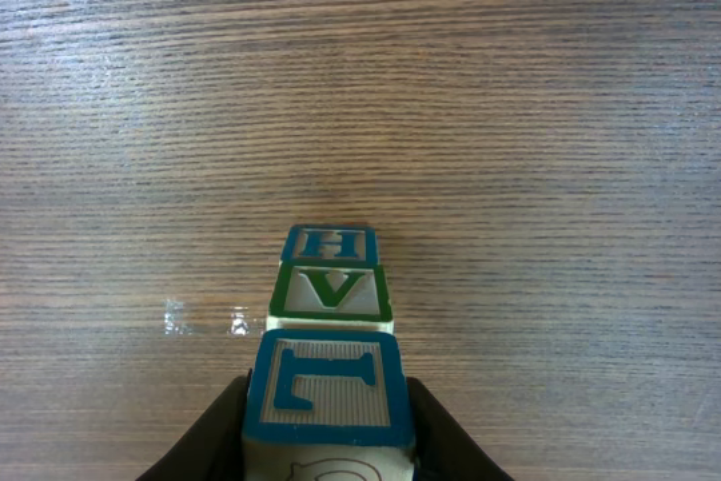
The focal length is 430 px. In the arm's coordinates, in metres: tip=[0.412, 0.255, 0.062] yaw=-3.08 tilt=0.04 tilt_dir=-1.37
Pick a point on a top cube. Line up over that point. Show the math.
Top cube: at (327, 389)
Spot straight below the gripper: (330, 259)
Offset right in the image ~ 0.000 m
Offset up in the image ~ 0.011 m, after correcting for the viewing angle (in raw pixels, the point is below the landing spot)
Image right, in the arm's axes = (cos(yaw), sin(yaw)) = (cos(-3.08), sin(-3.08)) = (-0.998, -0.062)
Image up, in the arm's axes = (-sin(yaw), cos(yaw)) = (0.062, -0.998)
Move = offset right * image right + offset up * image up = 0.000 * (-0.998, -0.062) + 0.011 * (0.062, -0.998) = (0.001, -0.011) m
New position = tip + move = (0.412, 0.255) + (0.001, -0.011) = (0.413, 0.244) m
Distance to move = sqrt(0.001**2 + (-0.011)**2) = 0.011 m
Lined up before moving (within 0.02 m)? 0.011 < 0.02, so yes
